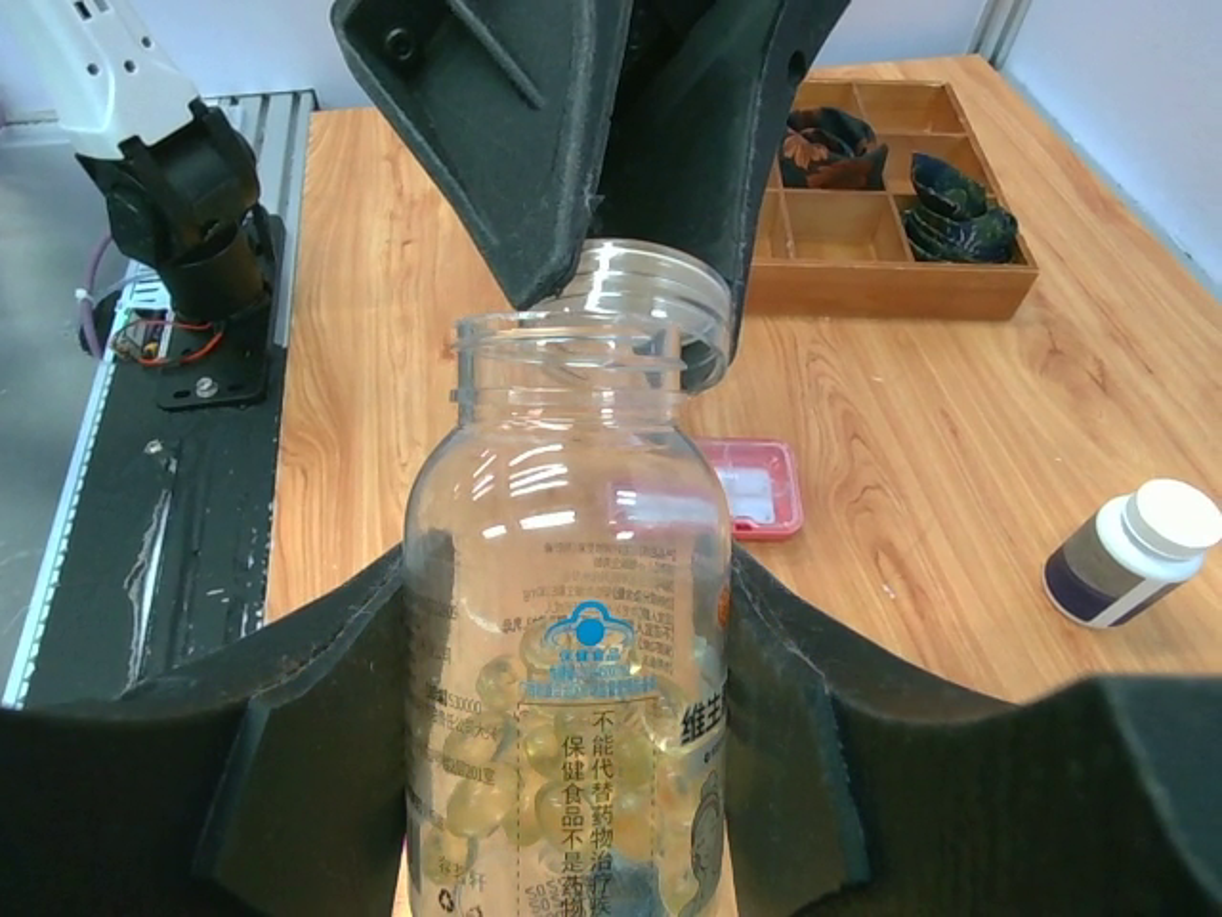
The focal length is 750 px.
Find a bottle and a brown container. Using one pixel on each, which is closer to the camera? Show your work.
Bottle: at (1142, 545), depth ~ 36.1 cm
Brown container: at (799, 266), depth ~ 52.3 cm
Comparison: 36.1 < 52.3
Closer to the camera: bottle
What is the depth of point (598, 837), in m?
0.10
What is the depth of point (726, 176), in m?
0.15
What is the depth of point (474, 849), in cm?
9.7
